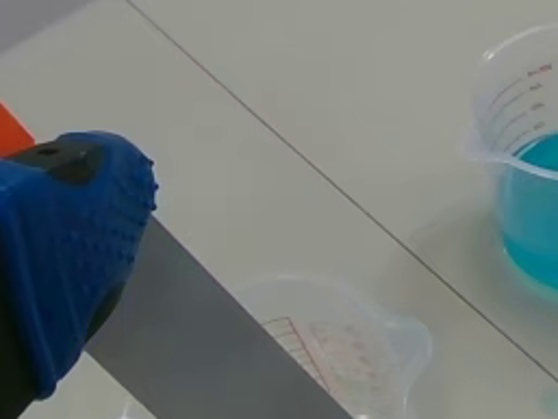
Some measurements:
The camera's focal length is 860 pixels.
Tell me if the surface at 103,404 is nearer to the camera than 500 millimeters. Answer yes or no.
yes
What's the distance between the surface at 96,378 and the surface at 322,14?
Around 254 millimeters.
Which is the more faraway one, the surface at 96,378 or the surface at 322,14?
The surface at 322,14 is more distant.
What's the camera's distance to the surface at 315,189?
The depth is 430 millimeters.
I need to know: is the surface at 11,309 nearer the camera than the surface at 548,98 is? Answer yes or no.
yes
